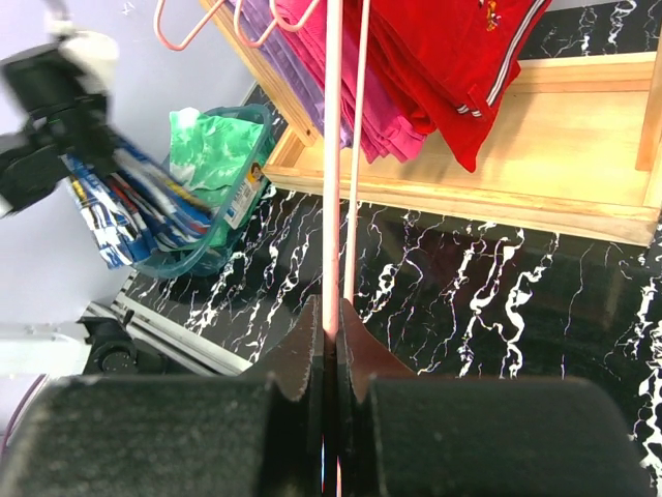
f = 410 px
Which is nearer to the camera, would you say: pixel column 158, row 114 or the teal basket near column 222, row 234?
teal basket near column 222, row 234

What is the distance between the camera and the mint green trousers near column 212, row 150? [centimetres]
82.0

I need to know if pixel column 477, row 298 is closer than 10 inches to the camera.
no

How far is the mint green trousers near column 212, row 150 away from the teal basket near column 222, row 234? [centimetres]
22.3

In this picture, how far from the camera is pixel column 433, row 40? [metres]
0.368

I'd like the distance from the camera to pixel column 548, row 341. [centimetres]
43.4

